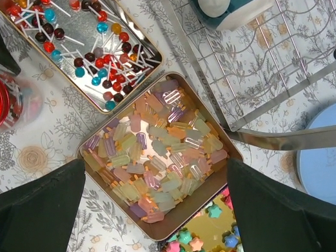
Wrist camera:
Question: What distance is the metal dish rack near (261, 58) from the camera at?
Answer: 43.1 cm

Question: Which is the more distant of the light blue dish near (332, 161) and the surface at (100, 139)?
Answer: The light blue dish near (332, 161)

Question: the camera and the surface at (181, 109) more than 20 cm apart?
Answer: Yes

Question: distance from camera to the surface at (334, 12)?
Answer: 45.5 cm

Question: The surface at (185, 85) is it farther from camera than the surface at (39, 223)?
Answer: Yes

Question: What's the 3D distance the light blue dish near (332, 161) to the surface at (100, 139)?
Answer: 42.5 cm

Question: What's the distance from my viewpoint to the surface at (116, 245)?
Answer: 40.6 cm

